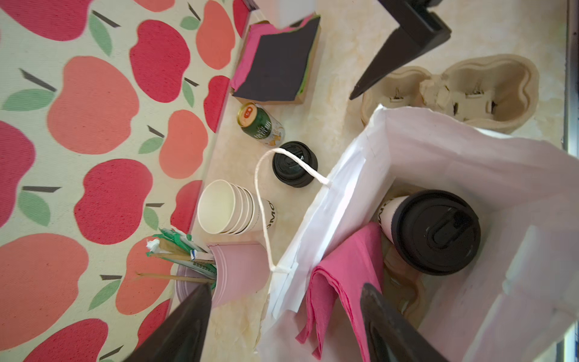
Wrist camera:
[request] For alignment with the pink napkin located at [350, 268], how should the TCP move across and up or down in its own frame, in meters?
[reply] Right 0.066 meters, down 0.076 meters.
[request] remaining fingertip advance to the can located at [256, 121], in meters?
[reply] 0.366 meters.
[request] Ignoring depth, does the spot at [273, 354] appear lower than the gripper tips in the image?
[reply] Yes.
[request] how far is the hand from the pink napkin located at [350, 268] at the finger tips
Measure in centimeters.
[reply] 12.8 centimeters.
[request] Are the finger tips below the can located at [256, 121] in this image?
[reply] Yes.
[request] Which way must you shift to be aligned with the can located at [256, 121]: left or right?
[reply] Left.
